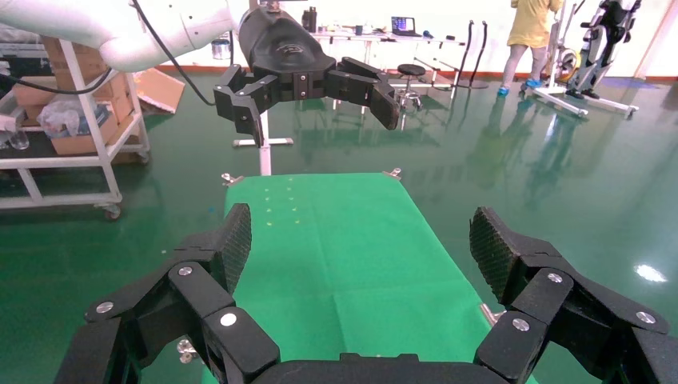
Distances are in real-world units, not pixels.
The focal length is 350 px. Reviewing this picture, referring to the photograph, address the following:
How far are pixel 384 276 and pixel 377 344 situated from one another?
234 mm

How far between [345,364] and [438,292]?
1.00 metres

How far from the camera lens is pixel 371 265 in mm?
1085

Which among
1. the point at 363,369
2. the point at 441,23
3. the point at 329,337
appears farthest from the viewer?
the point at 441,23

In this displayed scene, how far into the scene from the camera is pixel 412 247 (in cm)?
115.9

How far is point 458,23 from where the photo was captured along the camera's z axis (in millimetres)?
3895

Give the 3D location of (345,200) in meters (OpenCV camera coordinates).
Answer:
(0.018, 0.018, 1.393)

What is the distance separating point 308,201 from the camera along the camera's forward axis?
1.38 meters

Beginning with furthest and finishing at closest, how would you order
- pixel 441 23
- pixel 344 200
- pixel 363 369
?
pixel 441 23 > pixel 344 200 > pixel 363 369

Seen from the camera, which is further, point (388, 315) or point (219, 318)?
point (388, 315)

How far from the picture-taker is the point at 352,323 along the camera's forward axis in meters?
0.90

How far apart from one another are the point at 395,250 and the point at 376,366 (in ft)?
3.60

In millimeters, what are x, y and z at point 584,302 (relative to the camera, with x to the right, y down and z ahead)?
(69, 30, 98)

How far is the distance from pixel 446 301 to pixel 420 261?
164mm

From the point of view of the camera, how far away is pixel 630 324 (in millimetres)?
85

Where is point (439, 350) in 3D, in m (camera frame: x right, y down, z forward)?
(0.237, 0.374, 0.839)

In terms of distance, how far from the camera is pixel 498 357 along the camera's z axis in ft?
0.24

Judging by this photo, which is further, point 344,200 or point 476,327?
point 344,200

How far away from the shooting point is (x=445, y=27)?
390.8 centimetres

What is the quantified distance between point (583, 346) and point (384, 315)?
2.873 feet

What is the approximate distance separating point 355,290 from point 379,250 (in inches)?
7.66

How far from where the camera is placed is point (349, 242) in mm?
1172

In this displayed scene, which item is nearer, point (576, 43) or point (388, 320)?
point (388, 320)
